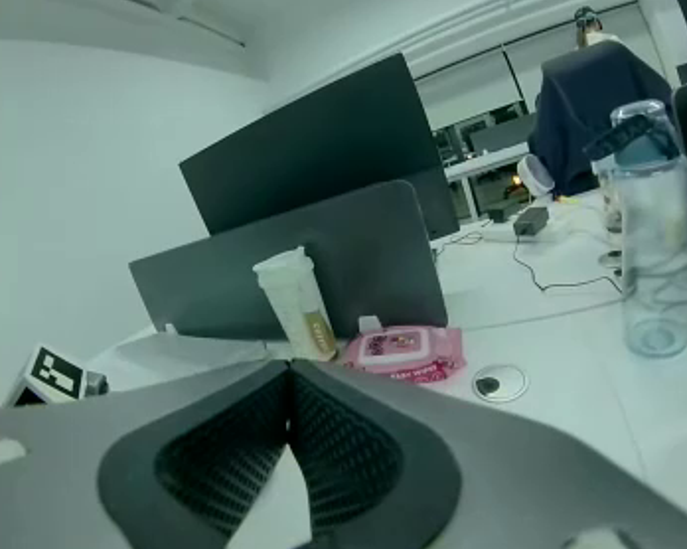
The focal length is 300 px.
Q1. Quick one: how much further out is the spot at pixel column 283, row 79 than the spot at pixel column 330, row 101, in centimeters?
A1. 231.7 cm

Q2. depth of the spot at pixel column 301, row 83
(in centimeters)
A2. 276.5 cm

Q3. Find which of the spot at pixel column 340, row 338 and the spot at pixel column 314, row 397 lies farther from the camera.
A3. The spot at pixel column 340, row 338

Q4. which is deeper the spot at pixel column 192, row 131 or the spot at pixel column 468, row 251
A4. The spot at pixel column 192, row 131

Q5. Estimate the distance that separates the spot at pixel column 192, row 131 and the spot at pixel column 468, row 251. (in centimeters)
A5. 219.4 cm

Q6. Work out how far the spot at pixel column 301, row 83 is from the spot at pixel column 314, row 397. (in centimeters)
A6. 340.8 cm

